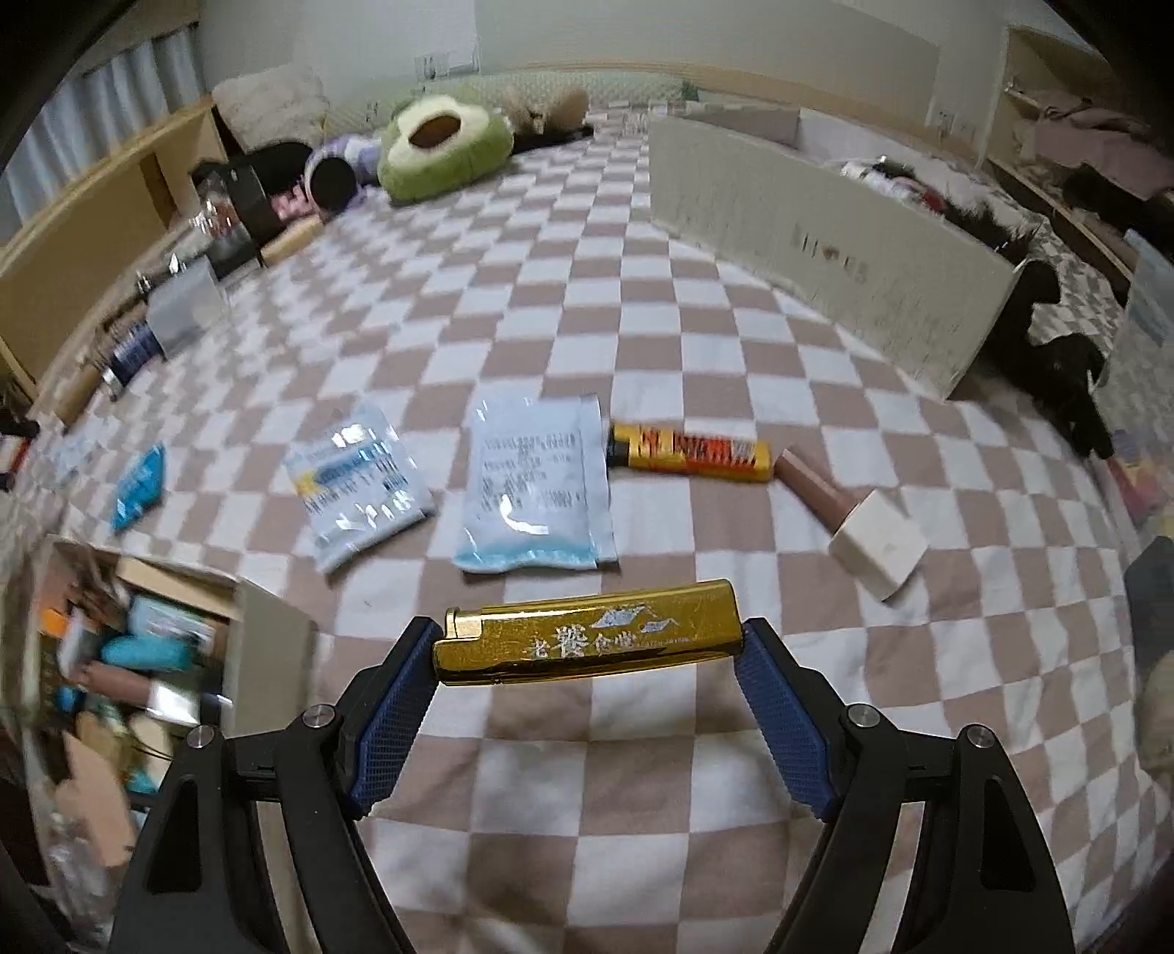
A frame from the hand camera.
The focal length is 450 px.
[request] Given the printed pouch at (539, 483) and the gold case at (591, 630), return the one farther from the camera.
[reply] the printed pouch
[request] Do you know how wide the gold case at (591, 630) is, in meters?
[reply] 0.020 meters
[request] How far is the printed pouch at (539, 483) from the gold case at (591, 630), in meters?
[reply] 0.109 meters
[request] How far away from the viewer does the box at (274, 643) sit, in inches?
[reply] 5.6 inches
